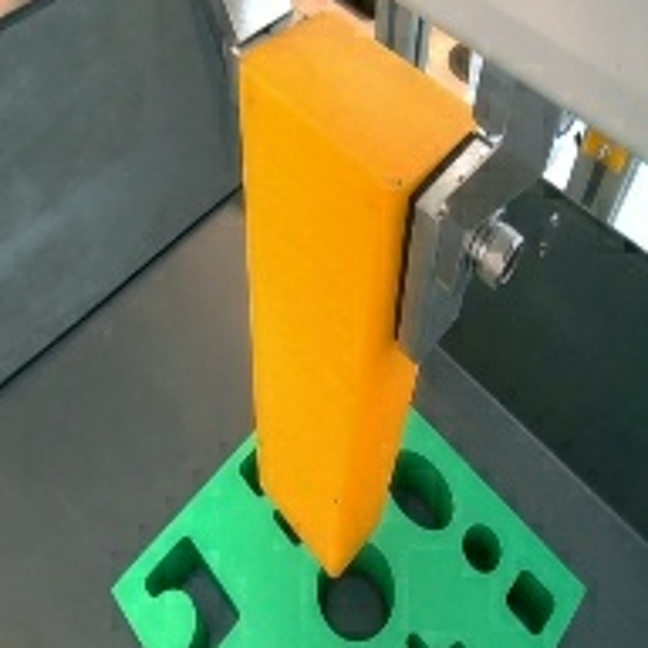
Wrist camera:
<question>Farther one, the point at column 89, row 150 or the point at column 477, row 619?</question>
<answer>the point at column 89, row 150</answer>
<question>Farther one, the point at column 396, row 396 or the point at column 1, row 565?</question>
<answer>the point at column 1, row 565</answer>
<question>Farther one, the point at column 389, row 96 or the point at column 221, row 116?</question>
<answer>the point at column 221, row 116</answer>
